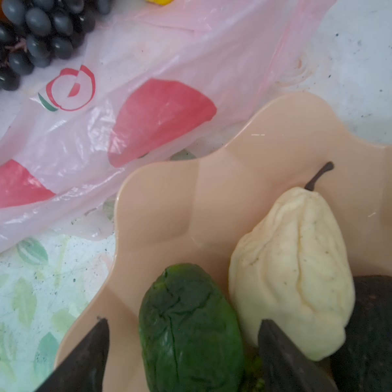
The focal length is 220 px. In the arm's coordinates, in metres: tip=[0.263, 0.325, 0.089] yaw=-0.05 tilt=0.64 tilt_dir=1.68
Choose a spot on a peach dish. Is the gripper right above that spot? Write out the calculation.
Peach dish: at (216, 190)
Spot straight below the gripper: (187, 327)
Error right in the image ≈ 0.014 m
Error up in the image ≈ 0.065 m
Image right, in the arm's axes = (cos(yaw), sin(yaw)) = (cos(-0.05), sin(-0.05)) = (0.999, -0.050)
Image up, in the arm's axes = (-sin(yaw), cos(yaw)) = (0.050, 0.999)
Move = error right × image right + error up × image up = 0.014 × (0.999, -0.050) + 0.065 × (0.050, 0.999) = (0.017, 0.064) m
Target = tip + move = (0.263, 0.325) + (0.017, 0.064) = (0.280, 0.389) m
Length of the move = √(0.017² + 0.064²) = 0.066 m
Lined up (within 0.02 m)? 0.066 ≥ 0.02, so no
